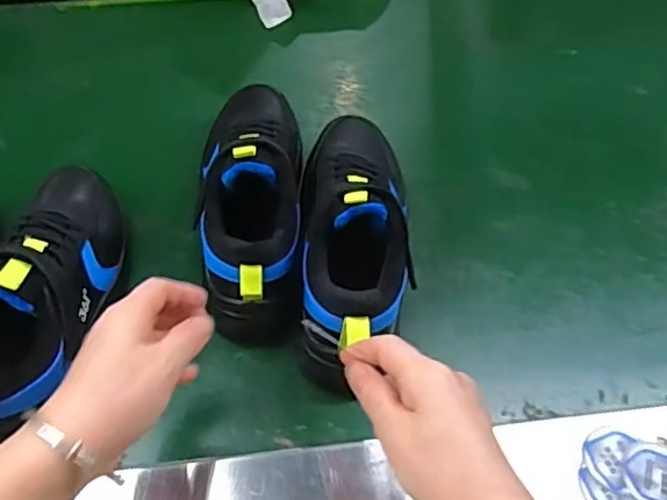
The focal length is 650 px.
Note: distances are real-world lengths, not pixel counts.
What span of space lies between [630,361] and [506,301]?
10.5 cm

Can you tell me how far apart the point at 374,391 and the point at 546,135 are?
1.434 feet

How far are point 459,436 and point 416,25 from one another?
0.58 meters

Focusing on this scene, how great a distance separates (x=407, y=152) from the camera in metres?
0.69

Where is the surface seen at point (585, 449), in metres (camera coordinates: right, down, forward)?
(0.181, 0.145, 0.507)

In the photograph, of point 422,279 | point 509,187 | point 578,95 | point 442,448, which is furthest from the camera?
point 578,95

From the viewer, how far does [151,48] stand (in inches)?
28.54

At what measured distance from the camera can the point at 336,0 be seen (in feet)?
2.54

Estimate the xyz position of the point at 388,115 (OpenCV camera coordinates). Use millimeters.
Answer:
(59, -148, 714)

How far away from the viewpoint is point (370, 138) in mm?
616

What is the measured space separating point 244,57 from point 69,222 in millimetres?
322

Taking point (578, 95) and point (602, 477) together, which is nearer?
point (602, 477)

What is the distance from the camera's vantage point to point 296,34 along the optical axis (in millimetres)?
754

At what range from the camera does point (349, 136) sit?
61.8 centimetres

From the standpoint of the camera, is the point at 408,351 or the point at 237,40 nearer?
the point at 408,351

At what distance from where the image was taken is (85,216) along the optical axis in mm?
524

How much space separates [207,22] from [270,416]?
47.8 centimetres

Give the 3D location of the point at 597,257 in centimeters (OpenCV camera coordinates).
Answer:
(24.1, 0.6, 63.4)

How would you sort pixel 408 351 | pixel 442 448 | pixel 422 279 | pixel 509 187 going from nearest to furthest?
pixel 442 448
pixel 408 351
pixel 422 279
pixel 509 187

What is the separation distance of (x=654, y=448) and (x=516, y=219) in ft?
0.76

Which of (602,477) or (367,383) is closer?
(367,383)

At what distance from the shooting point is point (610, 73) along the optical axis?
76.7 cm

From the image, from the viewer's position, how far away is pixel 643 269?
2.072 ft
